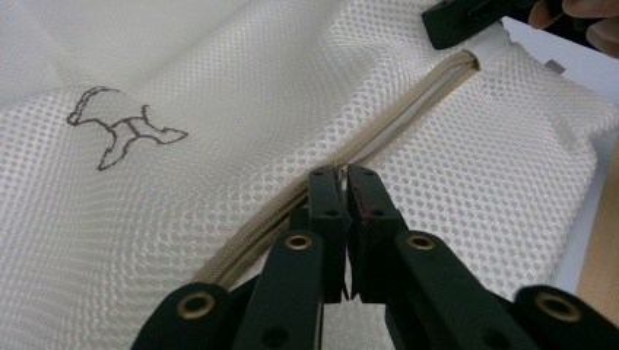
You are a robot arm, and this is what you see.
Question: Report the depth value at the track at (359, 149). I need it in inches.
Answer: 5.1 inches.

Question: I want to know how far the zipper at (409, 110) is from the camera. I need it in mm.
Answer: 149 millimetres.

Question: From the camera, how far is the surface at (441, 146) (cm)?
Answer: 14.3 centimetres.

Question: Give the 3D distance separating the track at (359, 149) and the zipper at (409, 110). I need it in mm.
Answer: 38 millimetres.

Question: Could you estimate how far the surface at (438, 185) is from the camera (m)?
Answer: 0.132 metres.

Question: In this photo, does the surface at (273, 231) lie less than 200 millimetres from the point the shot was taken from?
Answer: Yep.

